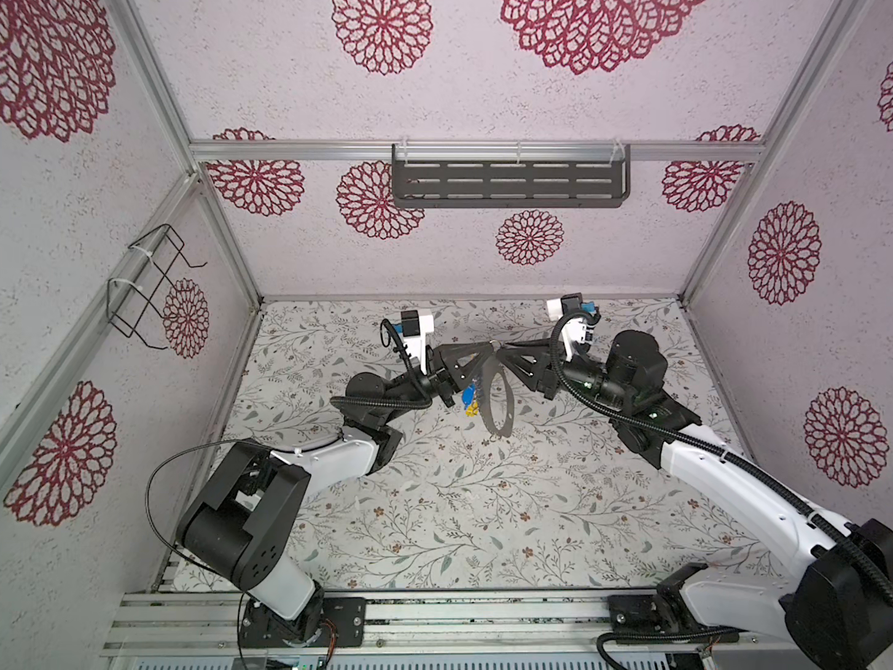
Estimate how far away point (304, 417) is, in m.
1.007
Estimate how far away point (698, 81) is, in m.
0.868
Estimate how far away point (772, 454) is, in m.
0.967
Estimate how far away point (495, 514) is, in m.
0.871
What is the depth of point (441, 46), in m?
0.812
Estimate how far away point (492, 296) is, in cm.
126.2
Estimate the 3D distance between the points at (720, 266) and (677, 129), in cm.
39.8
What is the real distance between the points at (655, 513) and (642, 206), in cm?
68.4
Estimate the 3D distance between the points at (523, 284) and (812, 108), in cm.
69.1
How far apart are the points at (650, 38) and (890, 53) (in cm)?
35.2
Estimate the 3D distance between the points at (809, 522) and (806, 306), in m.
0.610
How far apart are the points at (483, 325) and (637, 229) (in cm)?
44.7
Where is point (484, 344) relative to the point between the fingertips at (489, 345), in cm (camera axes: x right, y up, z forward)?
-0.9, 0.1, -0.7
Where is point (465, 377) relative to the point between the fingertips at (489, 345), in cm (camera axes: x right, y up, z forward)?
-3.7, -4.9, -0.3
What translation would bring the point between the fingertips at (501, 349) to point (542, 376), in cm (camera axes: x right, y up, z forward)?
5.3, -3.8, -5.7
